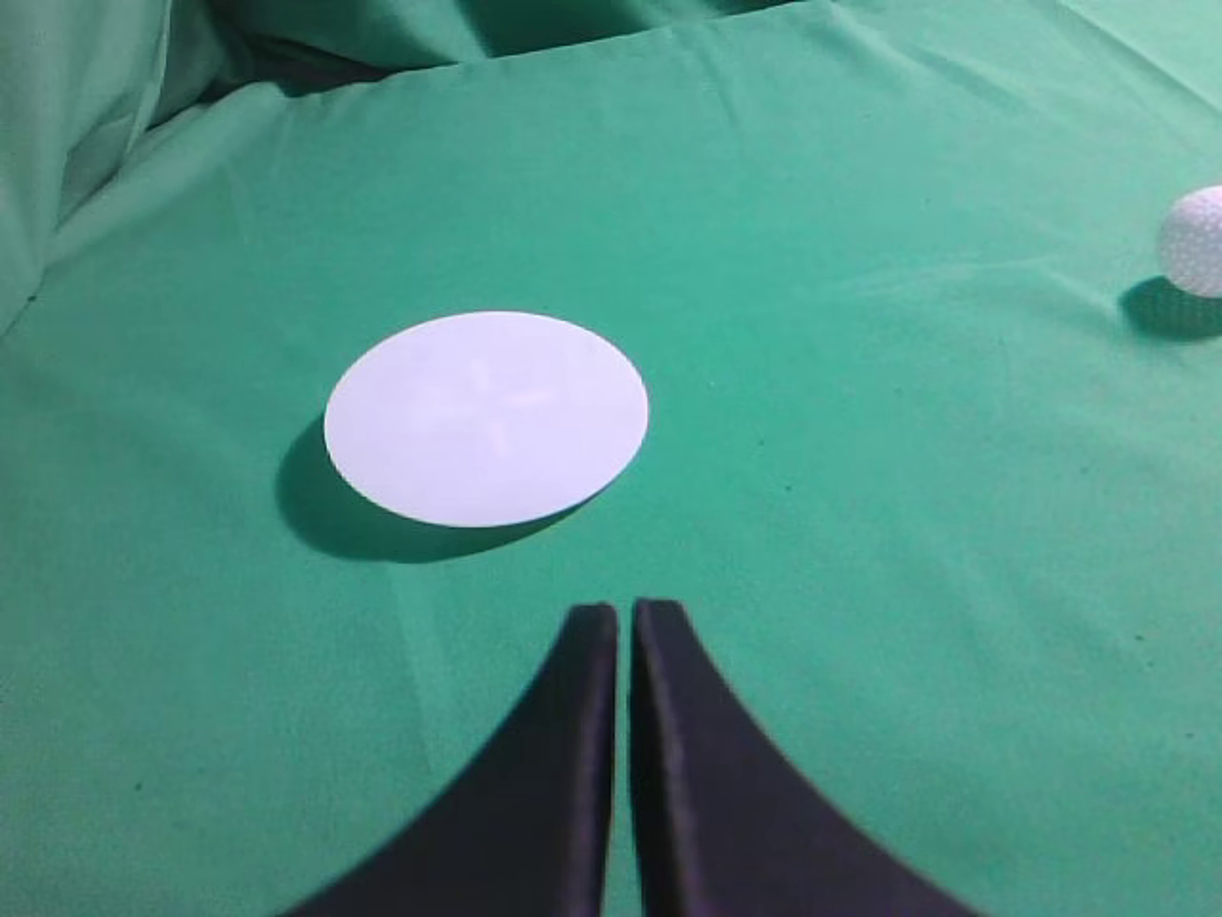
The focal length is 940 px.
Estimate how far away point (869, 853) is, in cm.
6.8
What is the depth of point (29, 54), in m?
0.461
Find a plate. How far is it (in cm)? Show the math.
Position in the image: (487, 417)
Opposite edges: (323, 419), (648, 419)
Size in the image = 648 - 323 = 325 px
Physical size ≈ 11.9 cm
Distance from the camera = focal length × physical size / size in the image = 940 × 11.9 / 325 = 34.4 cm
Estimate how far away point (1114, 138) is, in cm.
45.7
